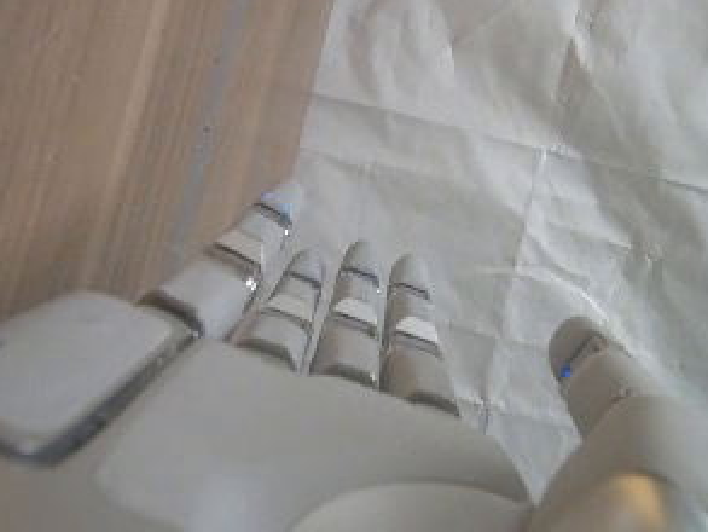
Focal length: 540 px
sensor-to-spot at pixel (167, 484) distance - 2.3 inches
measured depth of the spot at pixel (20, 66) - 5.7 inches
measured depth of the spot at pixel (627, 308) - 20.1 inches
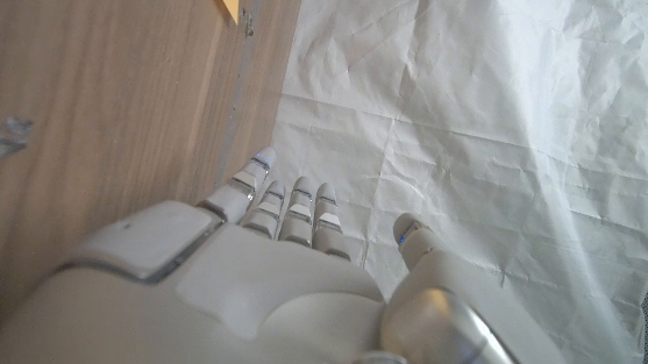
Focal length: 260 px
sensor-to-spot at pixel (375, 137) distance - 21.0 inches
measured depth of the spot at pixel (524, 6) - 19.6 inches
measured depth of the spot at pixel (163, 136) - 6.5 inches
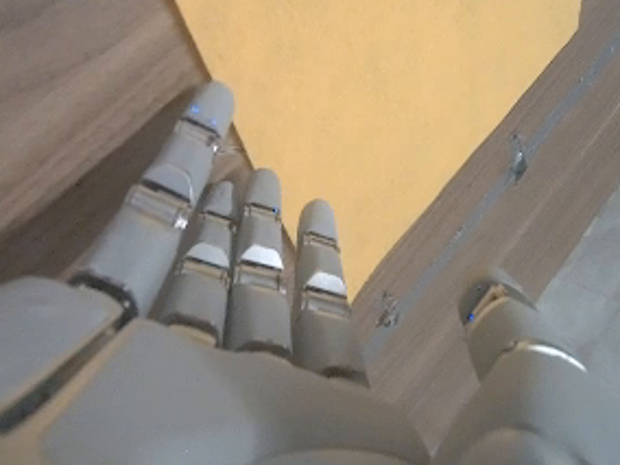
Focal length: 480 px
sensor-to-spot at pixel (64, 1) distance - 5.5 inches
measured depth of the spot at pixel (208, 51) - 6.9 inches
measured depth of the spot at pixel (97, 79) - 6.0 inches
